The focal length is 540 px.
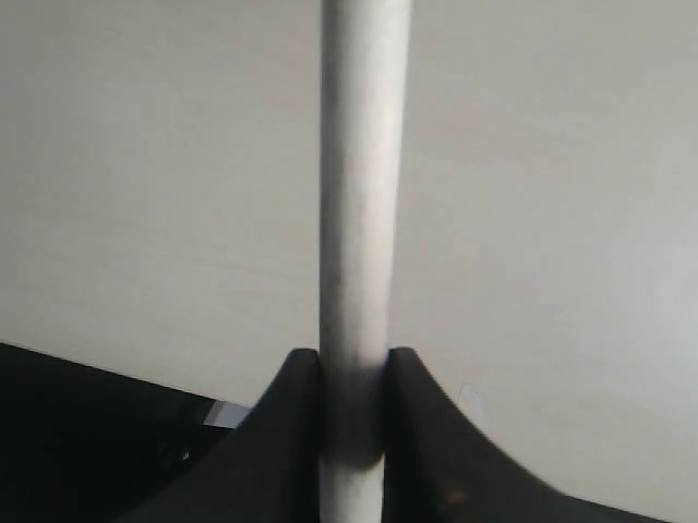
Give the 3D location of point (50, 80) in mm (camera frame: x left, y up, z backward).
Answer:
(135, 72, -246)

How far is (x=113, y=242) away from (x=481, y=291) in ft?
0.588

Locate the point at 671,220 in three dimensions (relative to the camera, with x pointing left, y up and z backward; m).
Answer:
(-0.151, 0.009, -0.253)

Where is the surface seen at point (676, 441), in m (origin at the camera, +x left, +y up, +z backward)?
(-0.167, -0.103, -0.275)

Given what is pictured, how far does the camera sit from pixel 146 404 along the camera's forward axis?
278 millimetres

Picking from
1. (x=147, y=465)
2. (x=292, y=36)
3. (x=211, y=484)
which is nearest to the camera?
(x=211, y=484)

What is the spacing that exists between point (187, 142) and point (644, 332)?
23.7 cm

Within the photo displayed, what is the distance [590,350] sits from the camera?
26.6cm

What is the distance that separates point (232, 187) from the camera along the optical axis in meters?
0.254

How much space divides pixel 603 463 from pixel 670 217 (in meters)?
0.129

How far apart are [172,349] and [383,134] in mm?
222

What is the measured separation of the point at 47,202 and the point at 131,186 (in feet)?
0.135

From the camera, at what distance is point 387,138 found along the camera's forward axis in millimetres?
83

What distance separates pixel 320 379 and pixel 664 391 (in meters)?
0.238

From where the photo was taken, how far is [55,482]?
0.289m

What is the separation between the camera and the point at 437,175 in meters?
0.251

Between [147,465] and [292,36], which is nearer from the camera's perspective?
[292,36]

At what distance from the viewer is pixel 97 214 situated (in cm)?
25.8

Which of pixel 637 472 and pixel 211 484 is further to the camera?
pixel 637 472

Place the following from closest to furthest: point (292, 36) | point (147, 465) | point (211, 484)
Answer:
1. point (211, 484)
2. point (292, 36)
3. point (147, 465)

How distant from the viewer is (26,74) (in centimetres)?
24.6

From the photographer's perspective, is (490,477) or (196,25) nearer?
(490,477)

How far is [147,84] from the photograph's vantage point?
24.6 centimetres
